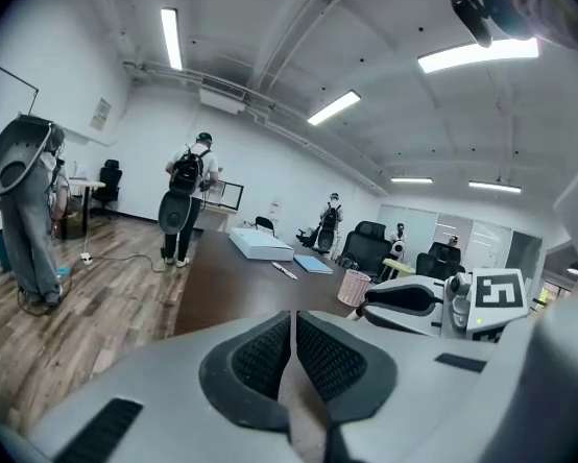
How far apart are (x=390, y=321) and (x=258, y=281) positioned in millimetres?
397

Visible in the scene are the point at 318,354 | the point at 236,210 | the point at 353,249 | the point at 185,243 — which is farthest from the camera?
the point at 236,210

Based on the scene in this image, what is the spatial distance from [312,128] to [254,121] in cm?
152.7

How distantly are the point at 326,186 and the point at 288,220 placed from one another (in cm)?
154.8

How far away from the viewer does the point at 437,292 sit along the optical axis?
0.155 metres

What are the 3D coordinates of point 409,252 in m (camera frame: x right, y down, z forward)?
(3.725, 0.655, 4.124)

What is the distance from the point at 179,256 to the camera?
73.78 inches

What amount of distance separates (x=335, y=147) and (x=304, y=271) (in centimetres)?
450.6

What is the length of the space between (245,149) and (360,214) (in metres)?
4.194

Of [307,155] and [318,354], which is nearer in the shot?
[318,354]

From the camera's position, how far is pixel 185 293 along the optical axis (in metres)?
0.305

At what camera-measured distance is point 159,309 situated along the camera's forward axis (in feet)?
3.364

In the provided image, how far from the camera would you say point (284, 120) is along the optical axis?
3.429 meters

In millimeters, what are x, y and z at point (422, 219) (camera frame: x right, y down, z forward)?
(4161, -396, 4036)

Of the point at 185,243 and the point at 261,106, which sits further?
the point at 261,106

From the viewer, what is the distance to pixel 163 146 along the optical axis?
2719 mm

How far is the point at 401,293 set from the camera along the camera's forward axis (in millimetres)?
191

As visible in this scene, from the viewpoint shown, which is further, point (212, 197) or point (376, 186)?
point (376, 186)

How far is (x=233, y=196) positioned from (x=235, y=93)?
6.752 feet

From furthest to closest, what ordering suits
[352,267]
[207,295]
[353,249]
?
[353,249]
[352,267]
[207,295]

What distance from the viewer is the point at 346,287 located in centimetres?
48.6

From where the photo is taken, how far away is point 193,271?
0.407m

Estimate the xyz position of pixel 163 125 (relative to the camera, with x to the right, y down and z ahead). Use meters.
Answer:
(-2.801, -2.355, 2.600)
